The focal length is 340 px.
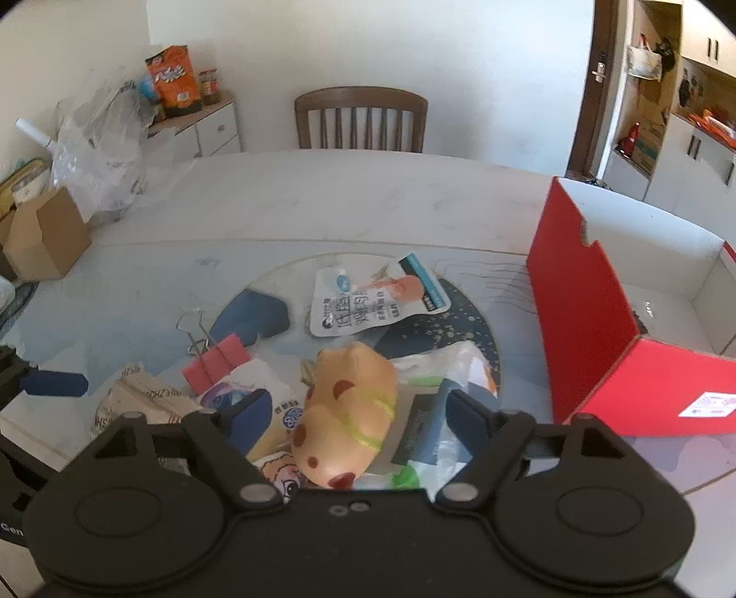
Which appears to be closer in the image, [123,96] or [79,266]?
[79,266]

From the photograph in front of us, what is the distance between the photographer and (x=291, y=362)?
0.265 meters

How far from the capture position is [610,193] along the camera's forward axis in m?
0.266

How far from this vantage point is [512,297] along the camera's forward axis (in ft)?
1.035

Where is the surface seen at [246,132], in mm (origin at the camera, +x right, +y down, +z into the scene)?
(-457, -715, 1163)

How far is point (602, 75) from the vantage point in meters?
1.809

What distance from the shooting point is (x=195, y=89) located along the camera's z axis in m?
0.866

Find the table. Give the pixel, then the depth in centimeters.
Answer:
[322, 202], 44.3 centimeters

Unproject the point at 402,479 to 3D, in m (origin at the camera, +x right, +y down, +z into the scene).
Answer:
(0.020, 0.082, 0.154)

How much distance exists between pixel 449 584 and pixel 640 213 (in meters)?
0.398

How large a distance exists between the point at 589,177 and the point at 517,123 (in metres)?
2.072

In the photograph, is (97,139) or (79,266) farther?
(97,139)

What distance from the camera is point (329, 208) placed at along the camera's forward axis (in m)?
0.430

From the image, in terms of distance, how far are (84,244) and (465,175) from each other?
62.6 cm

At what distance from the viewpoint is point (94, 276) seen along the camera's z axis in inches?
13.68

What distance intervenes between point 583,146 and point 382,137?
2457mm

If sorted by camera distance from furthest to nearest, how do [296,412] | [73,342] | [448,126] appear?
[448,126], [73,342], [296,412]

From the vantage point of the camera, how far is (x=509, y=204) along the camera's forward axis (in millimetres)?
453
